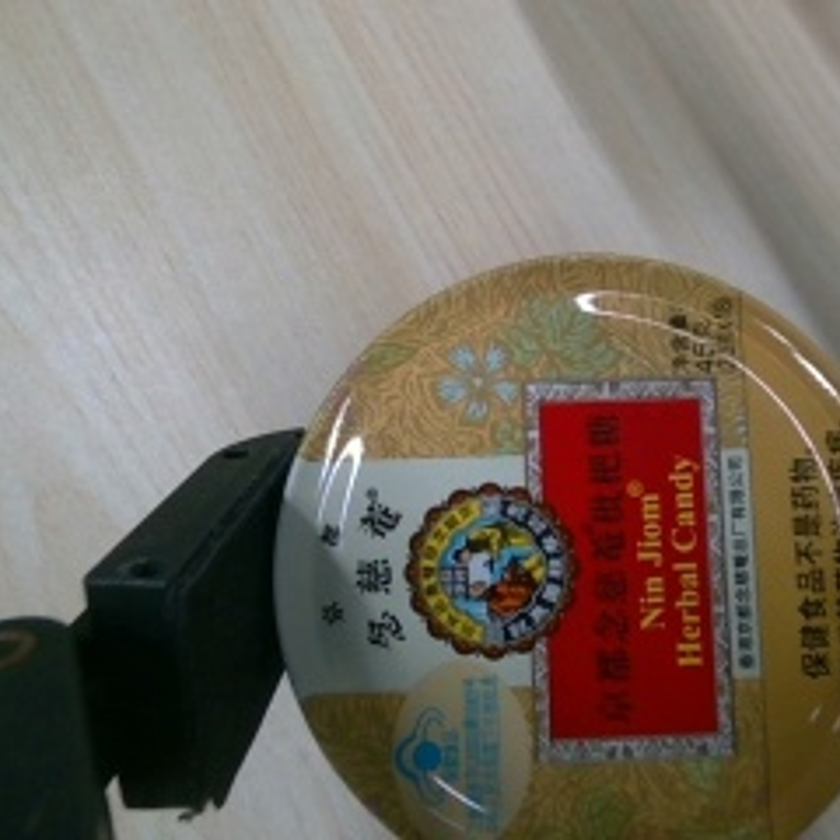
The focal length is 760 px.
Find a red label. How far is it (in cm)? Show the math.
Position in the image: (635, 666)
Edge pixels: (622, 402), (634, 737)
Span in pixels = sqrt((634 - 622)**2 + (737 - 402)**2) = 335 px
Real span ~ 3.1 cm
Distance from the camera = focal length * real span / span in pixels = 760 * 3.1 / 335 = 7.0 cm
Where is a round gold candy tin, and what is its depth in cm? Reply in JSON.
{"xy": [593, 540], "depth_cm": 7.2}
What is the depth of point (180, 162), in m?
0.128
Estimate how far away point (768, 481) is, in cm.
7.3
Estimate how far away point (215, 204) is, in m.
0.127
